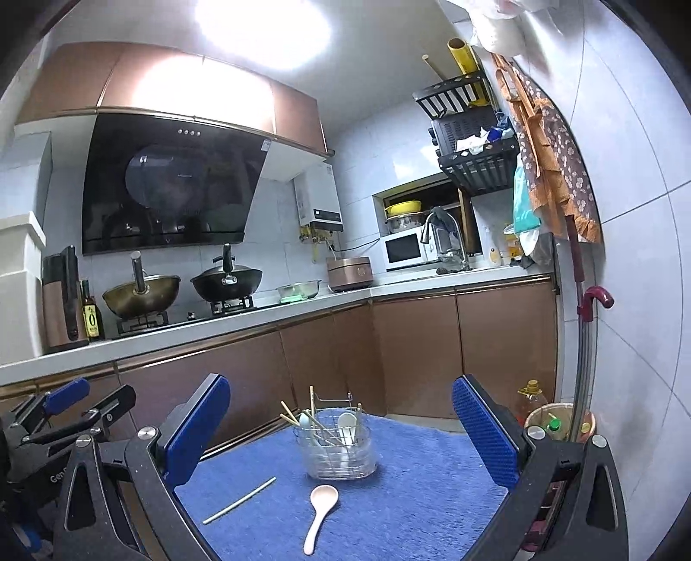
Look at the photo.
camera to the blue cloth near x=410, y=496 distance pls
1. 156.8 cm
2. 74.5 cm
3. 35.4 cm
3.
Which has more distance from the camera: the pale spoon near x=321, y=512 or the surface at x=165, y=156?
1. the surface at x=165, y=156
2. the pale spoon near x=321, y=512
1.
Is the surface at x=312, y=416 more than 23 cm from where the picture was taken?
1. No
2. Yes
2.
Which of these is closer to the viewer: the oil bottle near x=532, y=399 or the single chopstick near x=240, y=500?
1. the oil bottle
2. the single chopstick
2.
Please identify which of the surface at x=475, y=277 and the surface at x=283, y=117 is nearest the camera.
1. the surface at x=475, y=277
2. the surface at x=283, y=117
1.
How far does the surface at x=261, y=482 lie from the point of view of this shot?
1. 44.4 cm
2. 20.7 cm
1.
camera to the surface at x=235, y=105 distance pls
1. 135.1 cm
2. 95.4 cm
2.
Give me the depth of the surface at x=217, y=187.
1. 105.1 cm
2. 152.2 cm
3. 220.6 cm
1.
